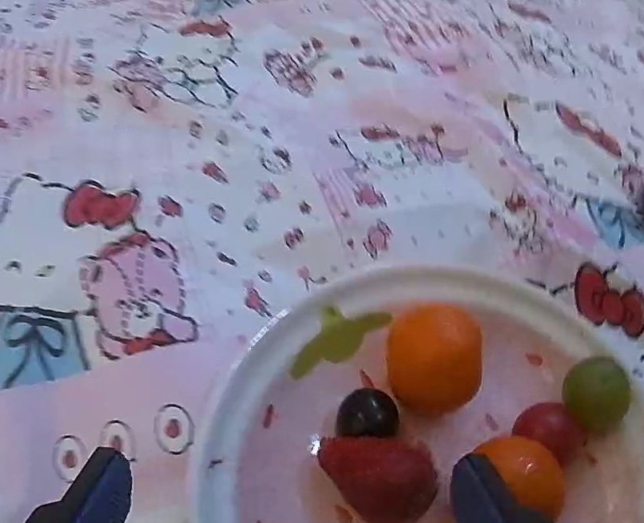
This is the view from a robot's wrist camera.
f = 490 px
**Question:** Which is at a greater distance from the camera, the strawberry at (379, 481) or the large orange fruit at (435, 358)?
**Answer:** The large orange fruit

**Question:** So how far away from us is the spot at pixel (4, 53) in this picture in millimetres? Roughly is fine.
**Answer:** 300 mm

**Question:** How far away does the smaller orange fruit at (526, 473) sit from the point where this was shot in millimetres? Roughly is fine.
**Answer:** 148 mm

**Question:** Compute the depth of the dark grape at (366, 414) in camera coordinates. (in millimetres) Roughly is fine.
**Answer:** 177 mm

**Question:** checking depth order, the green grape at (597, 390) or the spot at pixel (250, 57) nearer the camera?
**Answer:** The green grape at (597, 390)

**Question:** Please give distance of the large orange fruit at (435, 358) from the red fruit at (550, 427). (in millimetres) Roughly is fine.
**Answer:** 56 mm

